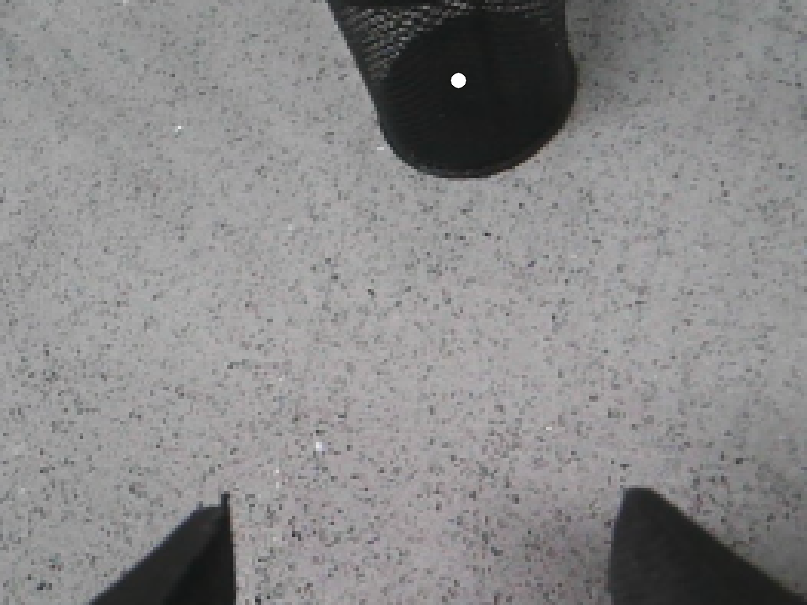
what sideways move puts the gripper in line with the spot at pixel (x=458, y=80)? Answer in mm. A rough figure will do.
Right: 13 millimetres.
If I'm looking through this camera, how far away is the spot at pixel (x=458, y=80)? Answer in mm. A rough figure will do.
260 millimetres.
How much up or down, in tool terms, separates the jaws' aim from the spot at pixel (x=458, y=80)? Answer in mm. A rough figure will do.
Up: 66 millimetres.
